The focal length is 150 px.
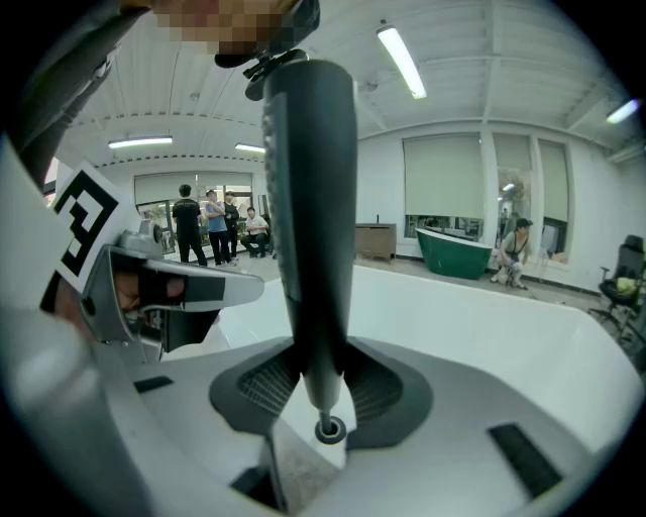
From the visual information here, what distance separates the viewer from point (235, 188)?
395.0 centimetres

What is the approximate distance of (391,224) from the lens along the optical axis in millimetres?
2469

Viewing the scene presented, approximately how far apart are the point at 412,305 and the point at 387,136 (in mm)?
3435

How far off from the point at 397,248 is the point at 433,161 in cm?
187.3

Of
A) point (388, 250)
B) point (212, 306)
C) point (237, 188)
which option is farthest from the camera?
point (237, 188)

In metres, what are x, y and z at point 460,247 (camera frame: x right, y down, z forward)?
(1.886, -0.174, 1.687)

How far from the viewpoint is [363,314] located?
762 millimetres

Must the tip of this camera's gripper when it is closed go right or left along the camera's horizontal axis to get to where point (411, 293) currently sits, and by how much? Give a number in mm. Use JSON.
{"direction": "right", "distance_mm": 395}

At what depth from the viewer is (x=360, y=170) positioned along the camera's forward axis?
3.029m

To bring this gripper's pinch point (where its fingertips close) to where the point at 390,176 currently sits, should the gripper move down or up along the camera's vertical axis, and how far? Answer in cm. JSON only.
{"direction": "up", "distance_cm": 176.3}

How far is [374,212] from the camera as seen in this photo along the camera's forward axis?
310.7 centimetres

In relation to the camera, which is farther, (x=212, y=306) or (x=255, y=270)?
(x=255, y=270)

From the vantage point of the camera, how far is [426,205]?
247.5 centimetres

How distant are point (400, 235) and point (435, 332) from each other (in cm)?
272.5

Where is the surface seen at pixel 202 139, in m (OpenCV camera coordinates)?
(-2.592, -2.561, 2.181)

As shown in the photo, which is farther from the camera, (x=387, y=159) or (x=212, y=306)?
(x=387, y=159)

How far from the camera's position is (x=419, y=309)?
23.31 inches

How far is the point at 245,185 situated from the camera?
13.462 ft

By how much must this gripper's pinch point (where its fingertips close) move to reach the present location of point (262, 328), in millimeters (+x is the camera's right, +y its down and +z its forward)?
(-199, 176, 357)

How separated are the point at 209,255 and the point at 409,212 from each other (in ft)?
16.191

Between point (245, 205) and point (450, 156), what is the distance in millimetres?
5208

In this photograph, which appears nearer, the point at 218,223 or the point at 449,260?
the point at 449,260

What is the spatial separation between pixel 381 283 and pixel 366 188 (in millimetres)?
2980

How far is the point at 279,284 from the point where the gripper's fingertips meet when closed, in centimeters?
58.7

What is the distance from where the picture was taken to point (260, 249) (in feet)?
11.554

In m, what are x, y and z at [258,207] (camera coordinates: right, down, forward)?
(-2.058, -1.660, 4.402)

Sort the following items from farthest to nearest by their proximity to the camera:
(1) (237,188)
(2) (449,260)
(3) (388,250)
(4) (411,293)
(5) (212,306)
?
(1) (237,188), (3) (388,250), (2) (449,260), (4) (411,293), (5) (212,306)
